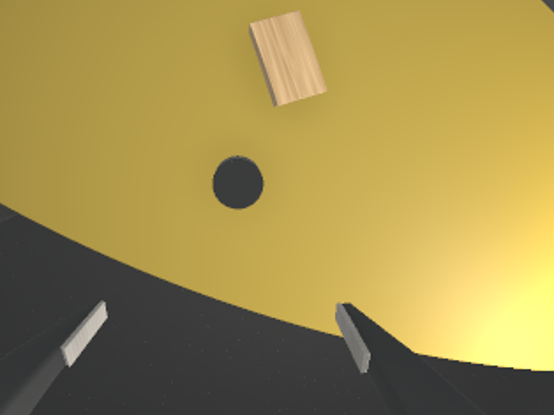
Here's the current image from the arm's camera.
> I want to know the distance between the gripper fingertips and the cylinder. (in centimeters)
approx. 25.4 cm
> Move the jaws to point at the block: how far each way? (in centimeters)
5.3 cm right; 14.7 cm up
> How far should the end effector advance along its axis to be level with the block? (in centimeters)
approx. 24.5 cm
> Of pixel (16, 85) and pixel (191, 0), which do my fingertips lie closer to?
pixel (191, 0)
> from the fingertips, is pixel (27, 142) under 70 cm away
yes
